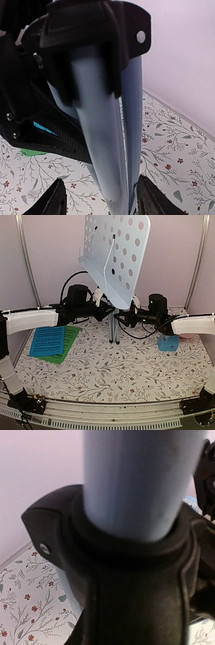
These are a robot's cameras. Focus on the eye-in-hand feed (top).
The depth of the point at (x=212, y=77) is 37 cm.
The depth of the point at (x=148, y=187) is 8 cm.
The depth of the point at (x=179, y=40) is 43 cm.
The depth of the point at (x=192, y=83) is 44 cm.
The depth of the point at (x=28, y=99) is 7 cm.
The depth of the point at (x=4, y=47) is 6 cm.
